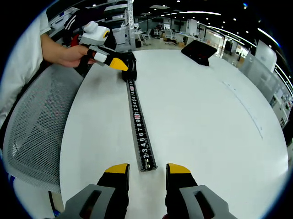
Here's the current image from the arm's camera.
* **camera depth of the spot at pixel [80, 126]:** 0.188 meters
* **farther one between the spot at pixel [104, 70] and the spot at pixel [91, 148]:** the spot at pixel [104, 70]
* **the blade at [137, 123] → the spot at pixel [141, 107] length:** 0.051 meters
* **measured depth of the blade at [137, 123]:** 0.181 meters
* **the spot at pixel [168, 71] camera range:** 0.324 meters
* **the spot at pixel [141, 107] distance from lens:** 0.220 meters
